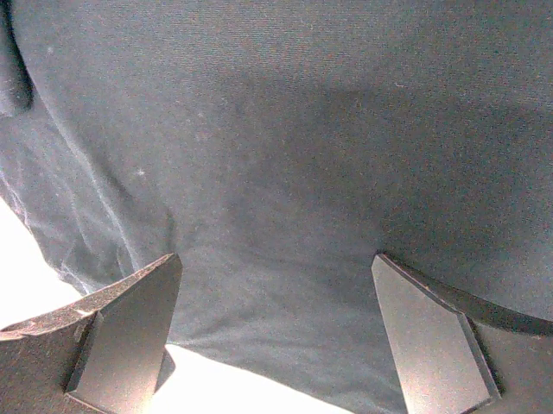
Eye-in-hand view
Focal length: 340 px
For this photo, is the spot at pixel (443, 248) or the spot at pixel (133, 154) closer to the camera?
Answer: Comparing the spot at pixel (443, 248) with the spot at pixel (133, 154), the nearer to the camera is the spot at pixel (443, 248).
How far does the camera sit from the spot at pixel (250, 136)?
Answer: The estimated depth of the spot at pixel (250, 136) from the camera is 15.7 cm.
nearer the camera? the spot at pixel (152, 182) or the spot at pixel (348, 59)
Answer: In the comparison between the spot at pixel (152, 182) and the spot at pixel (348, 59), the closer to the camera is the spot at pixel (348, 59).
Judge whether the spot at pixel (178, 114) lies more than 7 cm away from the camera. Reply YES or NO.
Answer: YES
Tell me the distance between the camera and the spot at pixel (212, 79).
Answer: In this image, the depth of the spot at pixel (212, 79) is roughly 15.4 cm.
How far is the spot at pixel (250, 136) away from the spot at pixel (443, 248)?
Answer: The actual distance between the spot at pixel (250, 136) and the spot at pixel (443, 248) is close to 9.5 cm.
